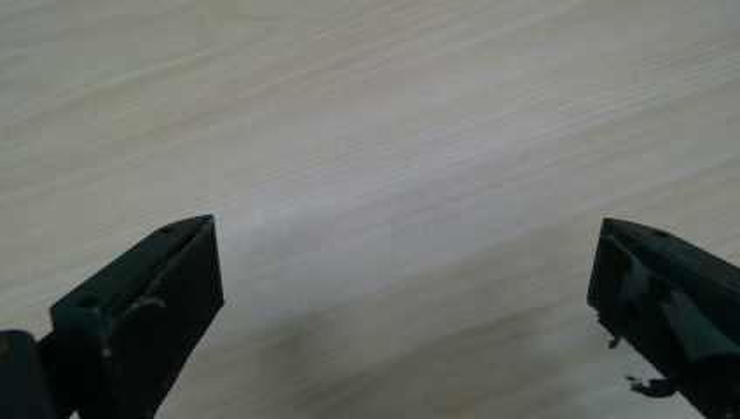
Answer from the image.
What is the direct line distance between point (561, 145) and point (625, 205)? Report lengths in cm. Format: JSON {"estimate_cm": 2.9}
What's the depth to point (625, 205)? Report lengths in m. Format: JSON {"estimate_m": 0.124}
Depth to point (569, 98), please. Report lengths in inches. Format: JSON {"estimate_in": 5.6}
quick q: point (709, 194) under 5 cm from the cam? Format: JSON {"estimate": false}
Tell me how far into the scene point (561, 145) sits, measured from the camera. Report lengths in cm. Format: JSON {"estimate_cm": 13.4}
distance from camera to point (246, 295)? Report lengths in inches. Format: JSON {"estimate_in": 4.8}
